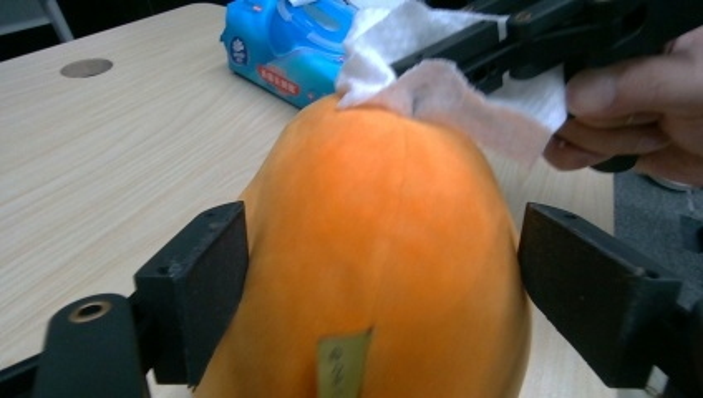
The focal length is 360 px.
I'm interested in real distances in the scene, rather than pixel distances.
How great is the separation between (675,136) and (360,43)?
0.480 ft

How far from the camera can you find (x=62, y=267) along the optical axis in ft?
0.676

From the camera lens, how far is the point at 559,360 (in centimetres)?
18.0

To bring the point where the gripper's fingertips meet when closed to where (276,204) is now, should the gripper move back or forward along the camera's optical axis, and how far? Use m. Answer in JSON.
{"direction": "back", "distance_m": 0.023}

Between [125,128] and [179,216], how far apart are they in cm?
13.0

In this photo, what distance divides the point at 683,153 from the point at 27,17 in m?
2.209

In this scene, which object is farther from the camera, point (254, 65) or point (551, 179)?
point (254, 65)

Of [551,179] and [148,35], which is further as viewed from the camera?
[148,35]

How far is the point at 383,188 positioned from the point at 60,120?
13.89 inches

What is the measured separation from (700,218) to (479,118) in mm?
1543

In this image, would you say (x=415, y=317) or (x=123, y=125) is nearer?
(x=415, y=317)

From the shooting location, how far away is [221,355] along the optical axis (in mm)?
88

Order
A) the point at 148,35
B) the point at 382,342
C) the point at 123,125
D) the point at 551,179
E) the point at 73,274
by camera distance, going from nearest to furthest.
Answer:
the point at 382,342 → the point at 73,274 → the point at 551,179 → the point at 123,125 → the point at 148,35

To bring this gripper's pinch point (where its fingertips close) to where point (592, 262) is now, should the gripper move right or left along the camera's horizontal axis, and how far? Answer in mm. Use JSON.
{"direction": "right", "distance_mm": 40}

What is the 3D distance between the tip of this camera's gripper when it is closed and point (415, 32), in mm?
65

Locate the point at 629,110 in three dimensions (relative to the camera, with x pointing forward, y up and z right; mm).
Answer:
(134, 33, 104)

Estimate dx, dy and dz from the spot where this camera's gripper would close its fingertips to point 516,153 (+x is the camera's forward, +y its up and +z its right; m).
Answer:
(0.006, 0.023, 0.046)

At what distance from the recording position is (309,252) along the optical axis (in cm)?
9.6

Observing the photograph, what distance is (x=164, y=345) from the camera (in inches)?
2.49

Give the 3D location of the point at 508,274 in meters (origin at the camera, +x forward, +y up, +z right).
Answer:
(0.092, -0.019, 0.040)

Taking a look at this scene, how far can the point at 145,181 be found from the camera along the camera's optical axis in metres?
0.262

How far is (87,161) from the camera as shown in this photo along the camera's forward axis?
0.275 metres

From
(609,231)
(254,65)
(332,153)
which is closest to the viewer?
(332,153)

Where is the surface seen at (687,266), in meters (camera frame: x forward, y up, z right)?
(1.036, -0.194, 0.973)

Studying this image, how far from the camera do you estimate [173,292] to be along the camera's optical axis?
2.38 inches

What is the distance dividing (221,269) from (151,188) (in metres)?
0.215

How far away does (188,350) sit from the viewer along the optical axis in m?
0.064
